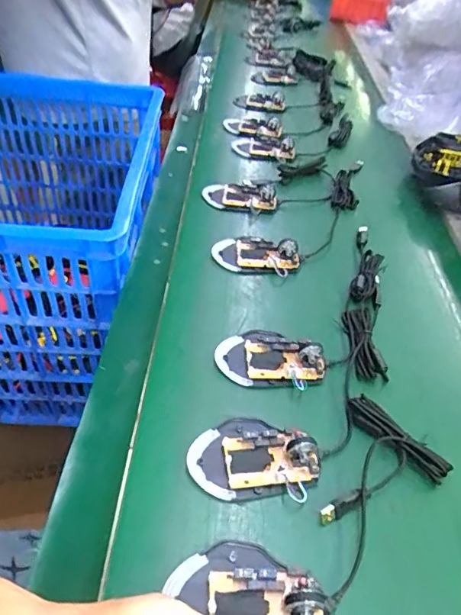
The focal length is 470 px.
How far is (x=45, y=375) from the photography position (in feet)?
2.304

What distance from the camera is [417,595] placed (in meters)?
0.368

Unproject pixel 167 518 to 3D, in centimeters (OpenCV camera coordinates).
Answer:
(-4.9, 16.5, 36.8)

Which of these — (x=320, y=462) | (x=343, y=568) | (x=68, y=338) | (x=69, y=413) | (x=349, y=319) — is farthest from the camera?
(x=69, y=413)

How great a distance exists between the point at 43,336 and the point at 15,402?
0.589 ft

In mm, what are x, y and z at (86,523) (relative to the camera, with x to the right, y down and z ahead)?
(-109, 163, 355)

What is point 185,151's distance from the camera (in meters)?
0.797

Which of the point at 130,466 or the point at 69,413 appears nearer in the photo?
the point at 130,466

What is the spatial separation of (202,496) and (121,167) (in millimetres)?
722

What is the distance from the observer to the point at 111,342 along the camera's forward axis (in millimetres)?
475

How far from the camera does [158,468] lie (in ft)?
1.299

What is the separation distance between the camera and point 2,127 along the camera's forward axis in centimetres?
87.0

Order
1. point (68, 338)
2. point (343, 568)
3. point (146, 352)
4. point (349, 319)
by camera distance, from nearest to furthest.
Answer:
point (343, 568)
point (146, 352)
point (349, 319)
point (68, 338)

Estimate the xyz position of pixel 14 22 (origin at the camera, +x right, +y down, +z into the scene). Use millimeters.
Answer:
(-360, -474, 780)

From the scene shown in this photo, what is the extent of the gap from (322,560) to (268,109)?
819 millimetres

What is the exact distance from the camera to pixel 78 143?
2.953 feet

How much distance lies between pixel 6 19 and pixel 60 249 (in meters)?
0.515

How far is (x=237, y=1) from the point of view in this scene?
58.38 inches

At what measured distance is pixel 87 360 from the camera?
0.683m

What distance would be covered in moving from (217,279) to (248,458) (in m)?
0.246

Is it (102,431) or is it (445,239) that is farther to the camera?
(445,239)

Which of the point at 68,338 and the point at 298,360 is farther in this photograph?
the point at 68,338

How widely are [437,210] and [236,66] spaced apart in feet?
2.490
